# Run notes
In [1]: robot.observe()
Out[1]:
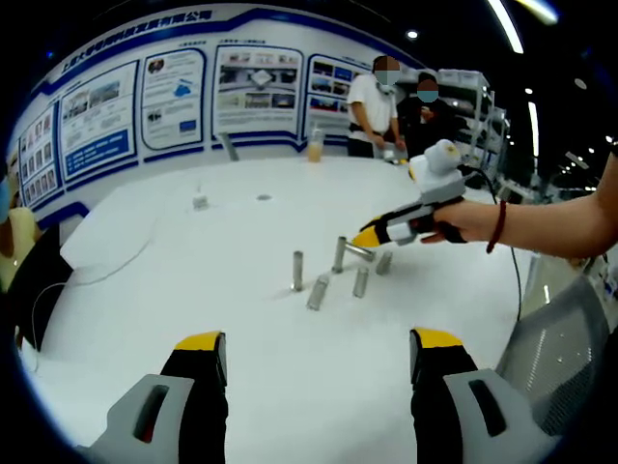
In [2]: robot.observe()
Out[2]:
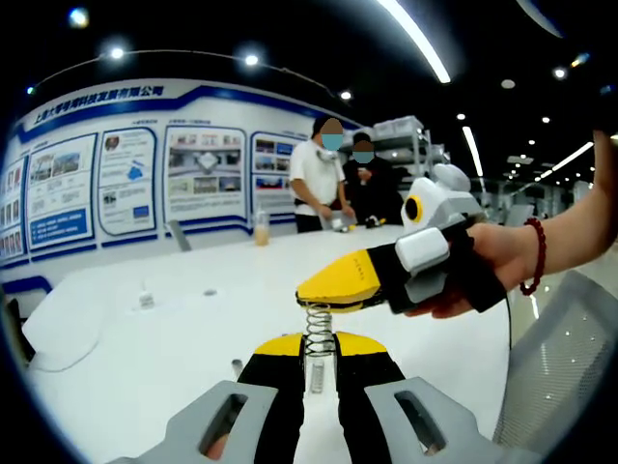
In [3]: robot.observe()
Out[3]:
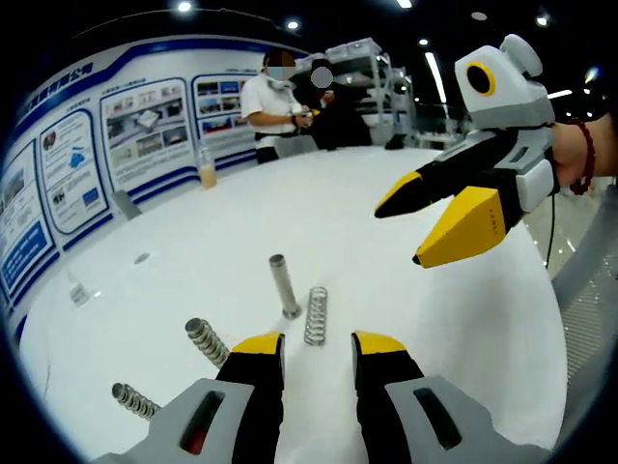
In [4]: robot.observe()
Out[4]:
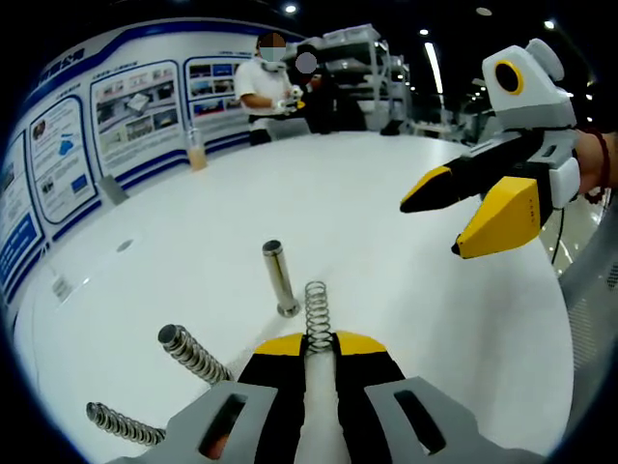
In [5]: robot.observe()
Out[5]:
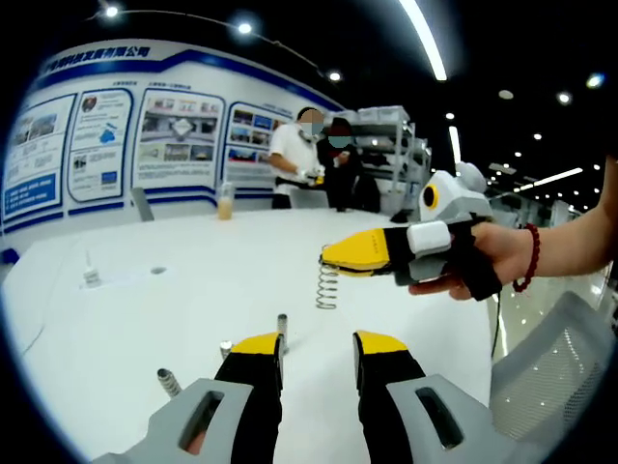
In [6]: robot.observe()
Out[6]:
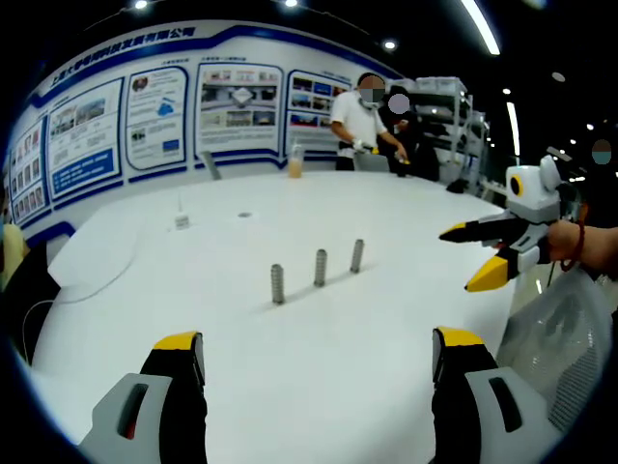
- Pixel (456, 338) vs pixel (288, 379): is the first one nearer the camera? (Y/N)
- Y.
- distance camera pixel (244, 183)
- Approx. 89.3 centimeters.
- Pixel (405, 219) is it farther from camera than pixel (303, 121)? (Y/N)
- N.
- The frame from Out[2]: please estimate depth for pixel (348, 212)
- Approx. 176.8 centimeters.
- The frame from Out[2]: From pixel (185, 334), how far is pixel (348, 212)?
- Approx. 162.2 centimeters.
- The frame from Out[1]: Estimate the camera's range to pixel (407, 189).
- Approx. 75.9 centimeters.
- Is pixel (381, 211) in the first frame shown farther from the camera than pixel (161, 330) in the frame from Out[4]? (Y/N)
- Y.
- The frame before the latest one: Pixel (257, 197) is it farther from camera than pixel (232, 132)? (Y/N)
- Y.
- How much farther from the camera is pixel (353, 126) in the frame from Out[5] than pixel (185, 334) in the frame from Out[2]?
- 204.3 centimeters.
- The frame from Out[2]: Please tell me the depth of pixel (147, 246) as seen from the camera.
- Approx. 156.9 centimeters.
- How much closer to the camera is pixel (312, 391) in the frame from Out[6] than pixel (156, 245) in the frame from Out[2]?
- 149.1 centimeters.
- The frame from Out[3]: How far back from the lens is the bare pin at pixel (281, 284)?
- Approx. 14.8 centimeters.
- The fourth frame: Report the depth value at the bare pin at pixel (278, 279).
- Approx. 12.1 centimeters.
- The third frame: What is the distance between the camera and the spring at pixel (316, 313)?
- Approx. 16.0 centimeters.
